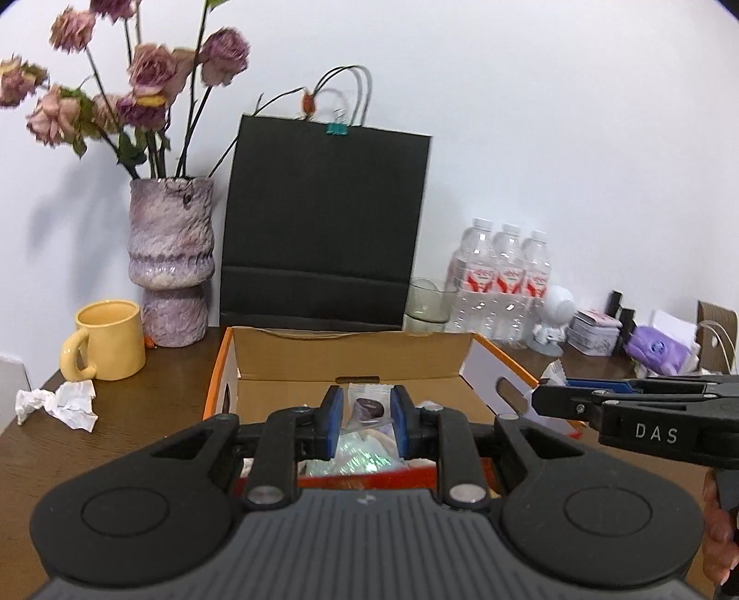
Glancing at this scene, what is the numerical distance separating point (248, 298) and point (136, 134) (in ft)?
0.94

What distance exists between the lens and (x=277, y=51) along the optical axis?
16.47 inches

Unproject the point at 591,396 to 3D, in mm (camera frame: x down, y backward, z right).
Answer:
(45, -147, 116)

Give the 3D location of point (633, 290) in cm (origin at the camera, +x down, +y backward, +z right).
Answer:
(-4.9, -70.1, 69.1)

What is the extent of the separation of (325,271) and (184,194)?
21.3 cm

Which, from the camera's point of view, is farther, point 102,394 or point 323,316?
point 323,316

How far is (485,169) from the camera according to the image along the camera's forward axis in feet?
1.78

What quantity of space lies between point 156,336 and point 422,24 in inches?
25.97

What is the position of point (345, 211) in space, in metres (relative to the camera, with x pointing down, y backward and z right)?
(-0.124, -0.426, -0.029)

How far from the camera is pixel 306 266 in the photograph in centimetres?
44.0

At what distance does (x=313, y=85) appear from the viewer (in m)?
0.45

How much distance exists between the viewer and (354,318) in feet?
1.55

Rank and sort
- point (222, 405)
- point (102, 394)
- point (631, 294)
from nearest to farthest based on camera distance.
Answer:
point (222, 405), point (102, 394), point (631, 294)

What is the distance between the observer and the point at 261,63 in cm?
42.2

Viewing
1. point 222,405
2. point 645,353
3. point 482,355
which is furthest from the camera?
point 645,353

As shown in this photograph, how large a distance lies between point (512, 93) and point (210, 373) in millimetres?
671

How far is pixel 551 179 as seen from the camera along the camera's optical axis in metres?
0.57

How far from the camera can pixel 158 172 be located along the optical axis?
35.1 centimetres

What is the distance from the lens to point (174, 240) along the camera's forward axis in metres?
0.38

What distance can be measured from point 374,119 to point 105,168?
18.51 inches

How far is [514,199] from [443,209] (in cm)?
14.5

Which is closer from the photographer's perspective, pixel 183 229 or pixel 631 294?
pixel 183 229
